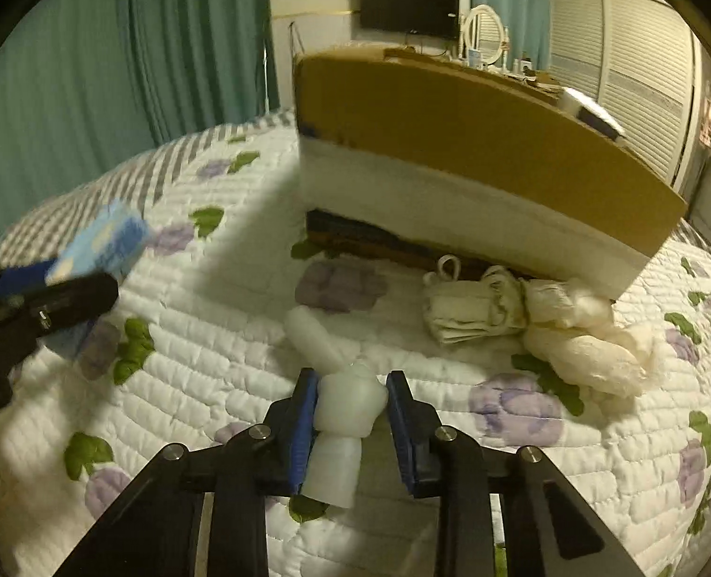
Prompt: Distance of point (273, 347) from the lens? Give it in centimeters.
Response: 13.5 cm.

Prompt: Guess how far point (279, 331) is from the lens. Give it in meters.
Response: 0.141 m.

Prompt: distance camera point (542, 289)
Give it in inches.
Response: 4.5 in.

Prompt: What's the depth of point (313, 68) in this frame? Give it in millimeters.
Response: 94 mm.

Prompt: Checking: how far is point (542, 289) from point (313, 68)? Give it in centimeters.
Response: 13.8 cm.

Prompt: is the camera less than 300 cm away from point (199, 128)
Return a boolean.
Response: True

